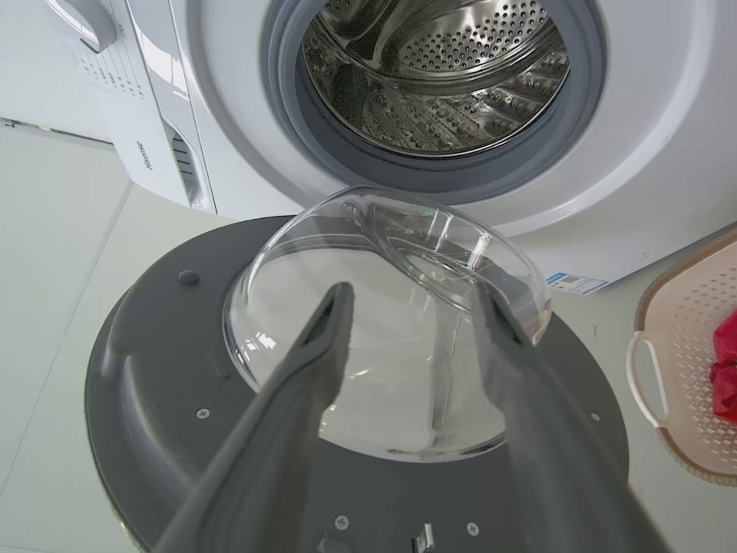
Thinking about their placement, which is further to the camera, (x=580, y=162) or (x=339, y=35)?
(x=339, y=35)

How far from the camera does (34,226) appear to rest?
123.0 cm

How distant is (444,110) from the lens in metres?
0.694

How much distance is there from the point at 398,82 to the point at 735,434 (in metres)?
0.764

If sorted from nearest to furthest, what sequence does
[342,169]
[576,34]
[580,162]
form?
[576,34], [580,162], [342,169]

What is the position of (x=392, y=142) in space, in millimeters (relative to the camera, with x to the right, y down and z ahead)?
(36, -202, 570)

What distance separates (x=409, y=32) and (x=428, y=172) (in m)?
0.328

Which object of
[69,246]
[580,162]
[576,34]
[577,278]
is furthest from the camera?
[69,246]

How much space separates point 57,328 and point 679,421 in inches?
55.84

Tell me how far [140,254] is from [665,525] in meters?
1.412

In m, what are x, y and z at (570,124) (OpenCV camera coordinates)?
(0.211, -0.161, 0.377)

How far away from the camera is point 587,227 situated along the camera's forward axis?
0.510 meters

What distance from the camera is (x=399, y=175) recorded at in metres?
0.538

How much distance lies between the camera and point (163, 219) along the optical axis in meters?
1.269

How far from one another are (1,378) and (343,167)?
115.0 centimetres

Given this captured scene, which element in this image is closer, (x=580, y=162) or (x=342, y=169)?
(x=580, y=162)

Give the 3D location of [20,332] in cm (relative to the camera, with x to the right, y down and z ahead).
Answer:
(-95.6, 15.3, 110.2)

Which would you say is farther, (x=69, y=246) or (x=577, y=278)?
(x=69, y=246)

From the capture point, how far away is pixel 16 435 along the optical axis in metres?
0.992

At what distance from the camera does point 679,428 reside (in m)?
0.394

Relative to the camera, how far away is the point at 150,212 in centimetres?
127.8

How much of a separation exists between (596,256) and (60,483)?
129.4 cm

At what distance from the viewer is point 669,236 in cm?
50.2
